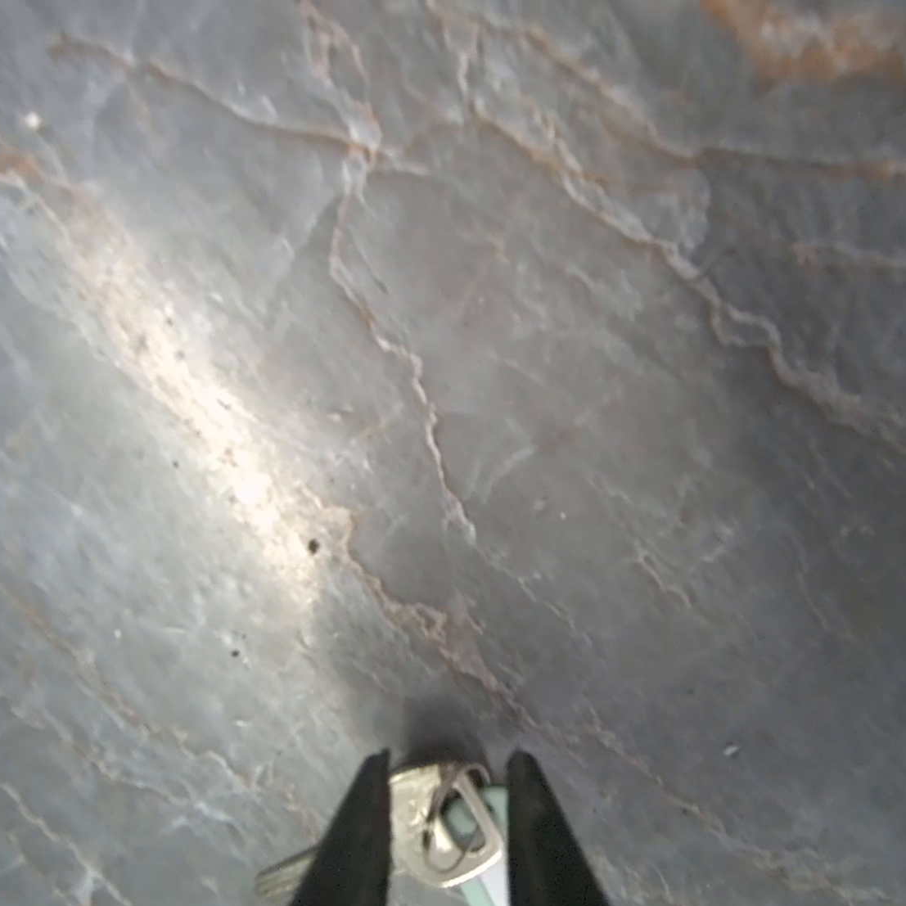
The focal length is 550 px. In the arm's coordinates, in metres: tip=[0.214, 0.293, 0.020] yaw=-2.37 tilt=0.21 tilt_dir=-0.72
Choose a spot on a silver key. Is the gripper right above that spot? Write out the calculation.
Silver key: pixel (431, 821)
Going straight down, the gripper lands at: (440, 742)
Error right in the picture ≈ -0.002 m
Error up in the picture ≈ -0.015 m
Picture right, in the arm's axes = (cos(yaw), sin(yaw)) = (cos(-2.37), sin(-2.37)) = (-0.717, -0.697)
Picture up, in the arm's axes = (-sin(yaw), cos(yaw)) = (0.697, -0.717)
Move = error right × picture right + error up × picture up = -0.002 × (-0.717, -0.697) + (-0.015) × (0.697, -0.717) = (-0.009, 0.012) m
Goal = tip + move = (0.214, 0.293) + (-0.009, 0.012) = (0.205, 0.305) m
Length of the move = √((-0.009)² + 0.012²) = 0.015 m
Lined up (within 0.02 m)? 0.015 < 0.02, so yes
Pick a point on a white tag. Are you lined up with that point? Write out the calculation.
White tag: pixel (489, 903)
Going straight down, the gripper lands at: (440, 742)
Error right in the picture ≈ 0.010 m
Error up in the picture ≈ -0.036 m
Picture right, in the arm's axes = (cos(yaw), sin(yaw)) = (cos(-2.37), sin(-2.37)) = (-0.717, -0.697)
Picture up, in the arm's axes = (-sin(yaw), cos(yaw)) = (0.697, -0.717)
Move = error right × picture right + error up × picture up = 0.010 × (-0.717, -0.697) + (-0.036) × (0.697, -0.717) = (-0.032, 0.019) m
Goal = tip + move = (0.214, 0.293) + (-0.032, 0.019) = (0.182, 0.312) m
Length of the move = √((-0.032)² + 0.019²) = 0.037 m
Lined up (within 0.02 m)? 0.037 ≥ 0.02, so no
